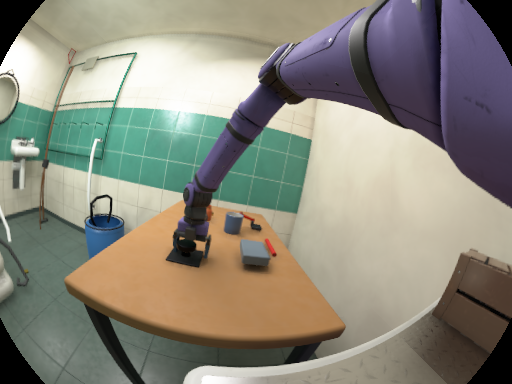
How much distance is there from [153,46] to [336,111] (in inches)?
90.78

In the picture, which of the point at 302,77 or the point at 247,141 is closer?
the point at 302,77

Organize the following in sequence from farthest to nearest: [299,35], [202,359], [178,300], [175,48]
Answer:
[175,48]
[299,35]
[202,359]
[178,300]

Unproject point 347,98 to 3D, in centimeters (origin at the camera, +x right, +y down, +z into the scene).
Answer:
(7.3, -7.4, 10.9)

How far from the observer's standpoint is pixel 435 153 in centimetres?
42.8

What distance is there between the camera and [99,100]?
1.31 meters

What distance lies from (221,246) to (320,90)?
0.65 meters

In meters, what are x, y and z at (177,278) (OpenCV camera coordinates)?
(-0.209, 0.230, 0.385)

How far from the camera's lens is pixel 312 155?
1697 mm

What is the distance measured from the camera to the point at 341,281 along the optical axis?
0.90 m

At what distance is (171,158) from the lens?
1.57m

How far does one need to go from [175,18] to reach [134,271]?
7.790ft

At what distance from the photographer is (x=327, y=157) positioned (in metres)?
1.39

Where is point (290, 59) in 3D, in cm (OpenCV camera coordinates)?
(4.1, -15.9, 16.0)

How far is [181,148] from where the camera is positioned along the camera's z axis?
157.4 centimetres

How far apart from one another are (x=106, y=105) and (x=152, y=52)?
86.6cm

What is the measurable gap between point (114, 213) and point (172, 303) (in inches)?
75.77

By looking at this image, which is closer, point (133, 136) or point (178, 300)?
point (178, 300)

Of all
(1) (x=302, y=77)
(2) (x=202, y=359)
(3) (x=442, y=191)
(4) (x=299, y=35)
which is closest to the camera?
(1) (x=302, y=77)

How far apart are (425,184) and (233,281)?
84.2 cm

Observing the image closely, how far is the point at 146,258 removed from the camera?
0.42 metres

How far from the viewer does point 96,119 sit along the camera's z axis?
133.9 centimetres

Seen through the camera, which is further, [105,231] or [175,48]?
[175,48]
